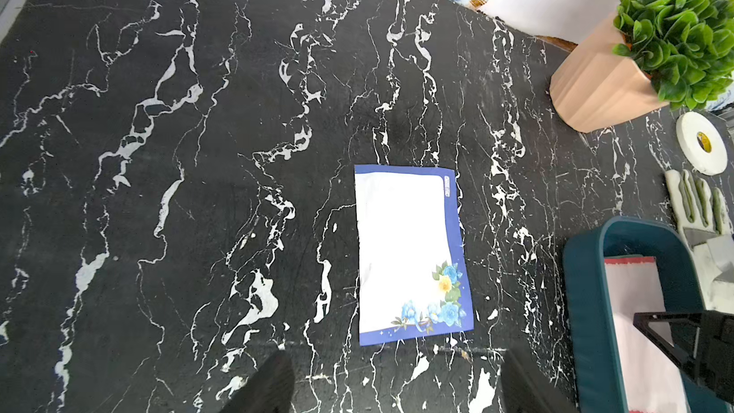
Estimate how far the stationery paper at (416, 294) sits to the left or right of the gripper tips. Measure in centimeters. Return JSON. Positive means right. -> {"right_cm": 1.7}
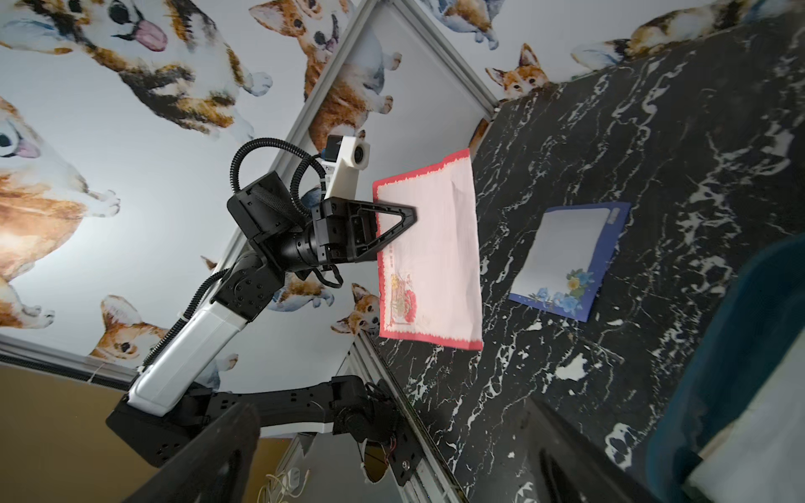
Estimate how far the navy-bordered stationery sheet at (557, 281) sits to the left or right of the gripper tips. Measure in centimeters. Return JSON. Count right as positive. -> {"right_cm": 24.6}
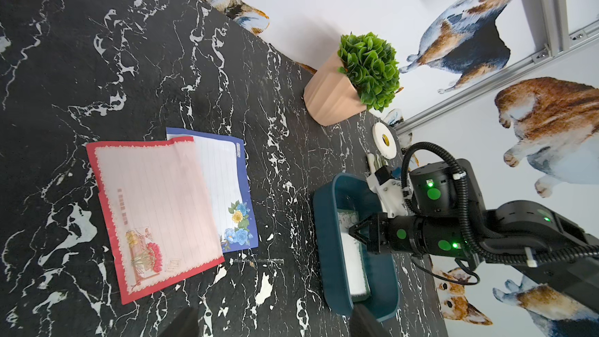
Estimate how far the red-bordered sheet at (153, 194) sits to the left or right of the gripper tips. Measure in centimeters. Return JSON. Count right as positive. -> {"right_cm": -14.4}
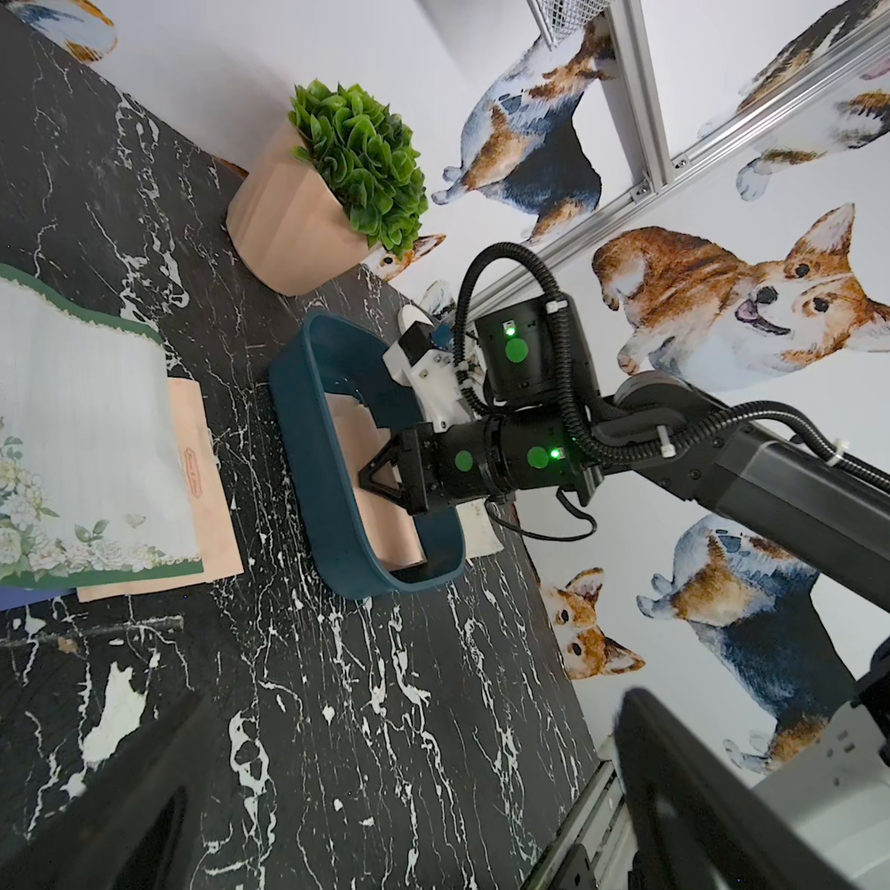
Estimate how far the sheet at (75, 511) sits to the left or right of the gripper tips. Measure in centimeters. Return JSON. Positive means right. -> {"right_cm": -17.9}
